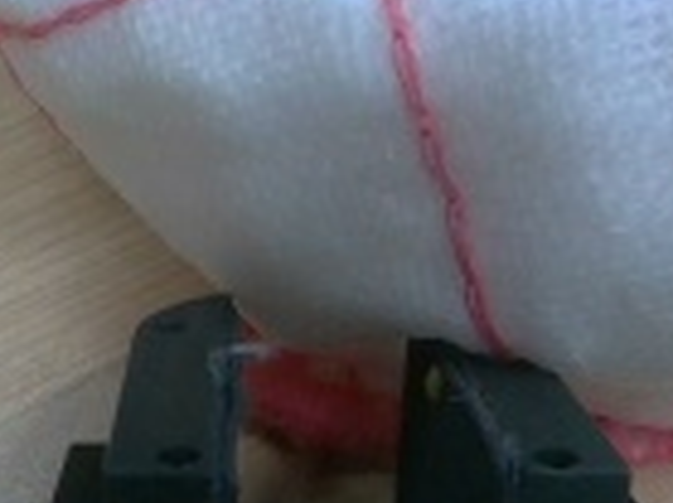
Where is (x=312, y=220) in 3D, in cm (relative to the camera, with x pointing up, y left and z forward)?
(0.2, 0.2, 8.5)

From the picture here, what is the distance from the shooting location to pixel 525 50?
0.235 feet

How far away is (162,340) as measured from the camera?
88 mm

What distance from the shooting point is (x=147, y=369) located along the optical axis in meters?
0.08

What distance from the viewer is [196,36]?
0.263 ft

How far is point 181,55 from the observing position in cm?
8.1

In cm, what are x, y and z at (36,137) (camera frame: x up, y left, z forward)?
(1.4, 3.8, 13.1)

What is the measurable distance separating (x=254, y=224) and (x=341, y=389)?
0.02 metres

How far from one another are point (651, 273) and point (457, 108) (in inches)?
0.68

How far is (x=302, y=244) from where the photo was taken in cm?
8.8

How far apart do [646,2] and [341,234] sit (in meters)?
0.03

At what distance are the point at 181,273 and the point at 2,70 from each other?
0.04m

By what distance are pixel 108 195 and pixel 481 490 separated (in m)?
0.07

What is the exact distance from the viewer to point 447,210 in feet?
0.26

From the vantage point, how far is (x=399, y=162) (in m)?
0.08

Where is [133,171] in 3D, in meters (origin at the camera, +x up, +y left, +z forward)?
(0.007, 0.018, 0.095)

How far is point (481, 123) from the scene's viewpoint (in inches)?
2.92

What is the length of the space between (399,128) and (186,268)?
0.172 feet
